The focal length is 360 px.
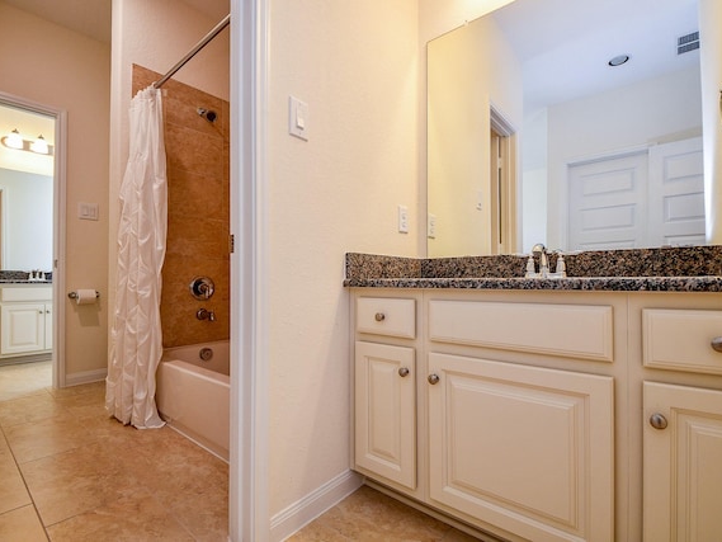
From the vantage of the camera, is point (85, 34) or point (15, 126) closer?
point (85, 34)

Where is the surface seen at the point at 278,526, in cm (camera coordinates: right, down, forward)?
(-25, 78, 111)

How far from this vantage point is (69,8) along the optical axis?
260 cm

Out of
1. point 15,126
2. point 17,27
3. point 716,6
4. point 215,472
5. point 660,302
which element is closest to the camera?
point 660,302

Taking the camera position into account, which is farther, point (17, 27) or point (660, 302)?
point (17, 27)

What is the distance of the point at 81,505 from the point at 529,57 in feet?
7.96

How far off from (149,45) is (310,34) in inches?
68.0

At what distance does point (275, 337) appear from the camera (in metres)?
1.11

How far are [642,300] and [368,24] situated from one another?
4.59 feet

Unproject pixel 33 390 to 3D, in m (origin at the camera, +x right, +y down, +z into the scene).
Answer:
(-2.35, 0.86, 2.59)

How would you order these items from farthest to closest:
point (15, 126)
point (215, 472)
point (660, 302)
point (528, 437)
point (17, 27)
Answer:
point (15, 126) → point (17, 27) → point (215, 472) → point (528, 437) → point (660, 302)

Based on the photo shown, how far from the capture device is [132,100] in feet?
6.96

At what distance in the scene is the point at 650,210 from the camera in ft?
4.08

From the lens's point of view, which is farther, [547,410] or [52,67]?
[52,67]

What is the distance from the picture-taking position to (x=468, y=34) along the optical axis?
164 cm

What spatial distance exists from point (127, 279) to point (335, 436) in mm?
1531

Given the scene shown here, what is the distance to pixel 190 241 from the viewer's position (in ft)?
8.02

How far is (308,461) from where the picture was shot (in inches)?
47.4

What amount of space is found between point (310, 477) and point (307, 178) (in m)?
1.01

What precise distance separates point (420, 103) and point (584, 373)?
1403 millimetres

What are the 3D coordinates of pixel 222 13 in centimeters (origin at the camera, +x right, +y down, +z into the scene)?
(-102, -190, 266)

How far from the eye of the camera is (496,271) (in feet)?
5.01

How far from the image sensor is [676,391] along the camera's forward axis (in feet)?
2.51
